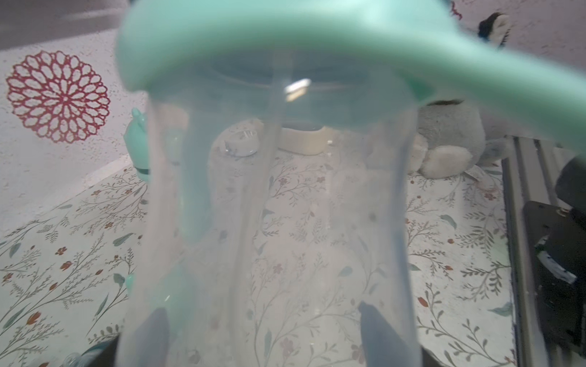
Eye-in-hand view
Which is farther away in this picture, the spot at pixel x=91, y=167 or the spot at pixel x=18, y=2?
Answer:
the spot at pixel x=91, y=167
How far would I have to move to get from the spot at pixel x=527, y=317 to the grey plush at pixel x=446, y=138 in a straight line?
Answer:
9.3 in
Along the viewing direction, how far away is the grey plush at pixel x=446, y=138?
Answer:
16.2 in
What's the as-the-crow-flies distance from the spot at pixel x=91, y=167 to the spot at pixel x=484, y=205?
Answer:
29.9 in
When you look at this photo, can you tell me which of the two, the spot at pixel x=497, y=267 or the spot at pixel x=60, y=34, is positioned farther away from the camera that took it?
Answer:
the spot at pixel x=60, y=34
